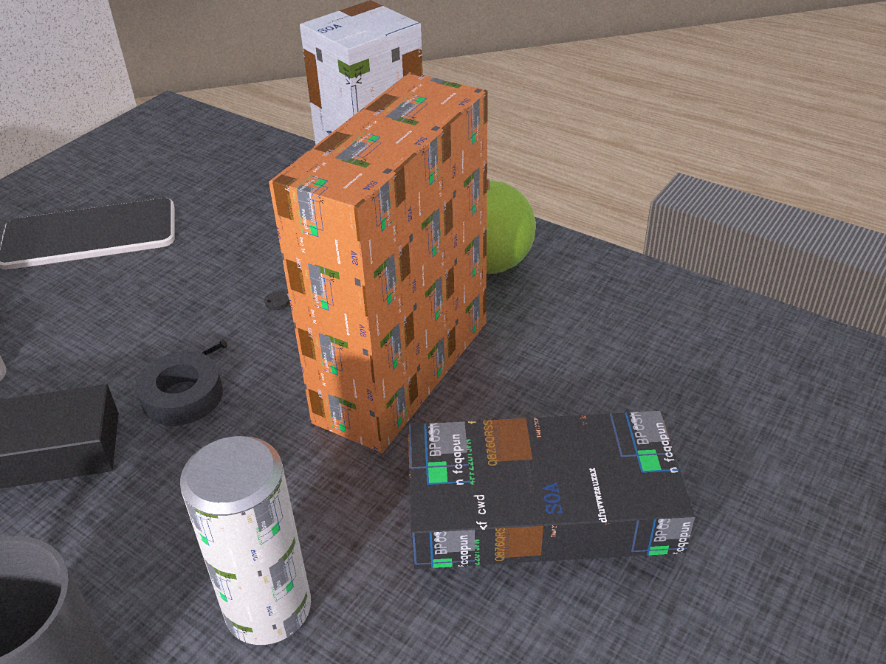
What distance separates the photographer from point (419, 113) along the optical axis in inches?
23.63

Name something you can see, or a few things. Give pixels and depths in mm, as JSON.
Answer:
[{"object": "bolt", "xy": [215, 347], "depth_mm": 743}, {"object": "box", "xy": [545, 490], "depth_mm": 581}]

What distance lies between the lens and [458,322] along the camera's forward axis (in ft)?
2.33

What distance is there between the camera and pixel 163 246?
855 millimetres

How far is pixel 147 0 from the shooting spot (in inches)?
109.08

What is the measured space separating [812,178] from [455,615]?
2260mm

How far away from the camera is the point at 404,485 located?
0.64 m

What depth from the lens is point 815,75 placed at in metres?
2.95

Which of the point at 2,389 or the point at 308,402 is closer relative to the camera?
the point at 308,402

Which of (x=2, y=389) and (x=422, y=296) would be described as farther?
(x=2, y=389)

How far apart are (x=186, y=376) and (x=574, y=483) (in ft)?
1.05

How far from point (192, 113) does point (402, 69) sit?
0.38 metres

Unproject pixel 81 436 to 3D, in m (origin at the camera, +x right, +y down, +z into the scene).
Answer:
(-0.250, 0.072, 0.634)

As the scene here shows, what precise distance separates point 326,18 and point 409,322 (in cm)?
30.6

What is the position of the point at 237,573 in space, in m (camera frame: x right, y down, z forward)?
(-0.111, 0.131, 0.494)

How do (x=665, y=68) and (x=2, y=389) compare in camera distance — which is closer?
(x=2, y=389)

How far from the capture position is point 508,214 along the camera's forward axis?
0.76m

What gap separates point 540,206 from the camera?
2.43 metres
